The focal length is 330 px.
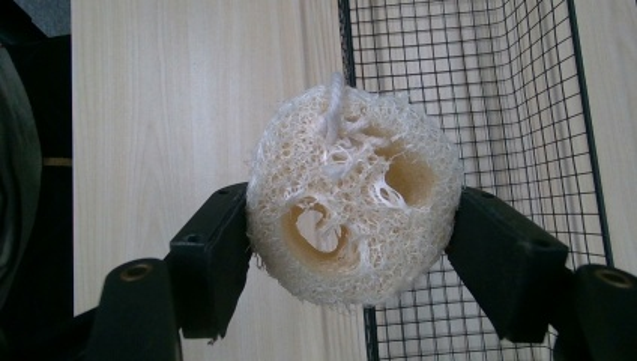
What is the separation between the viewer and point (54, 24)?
86.3cm

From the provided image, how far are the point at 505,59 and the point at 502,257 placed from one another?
0.277m

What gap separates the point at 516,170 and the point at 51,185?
486 mm

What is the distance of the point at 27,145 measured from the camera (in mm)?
365

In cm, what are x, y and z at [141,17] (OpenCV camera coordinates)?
(-16.1, -14.9, 29.7)

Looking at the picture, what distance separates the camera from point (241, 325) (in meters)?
0.270

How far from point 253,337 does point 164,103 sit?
0.216m

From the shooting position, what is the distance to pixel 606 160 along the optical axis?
0.276 m

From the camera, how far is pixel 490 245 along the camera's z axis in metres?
0.076

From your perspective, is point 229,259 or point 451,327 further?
point 451,327

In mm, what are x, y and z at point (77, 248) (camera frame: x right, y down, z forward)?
(-206, 59, 277)

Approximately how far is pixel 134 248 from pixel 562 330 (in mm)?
297

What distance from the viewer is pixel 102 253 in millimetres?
277

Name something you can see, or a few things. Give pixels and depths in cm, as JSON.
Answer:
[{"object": "sponge", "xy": [353, 226], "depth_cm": 8.2}]

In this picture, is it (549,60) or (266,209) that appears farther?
(549,60)

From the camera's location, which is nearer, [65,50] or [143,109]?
[143,109]

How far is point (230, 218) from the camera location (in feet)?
0.257

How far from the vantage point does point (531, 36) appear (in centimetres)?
28.6
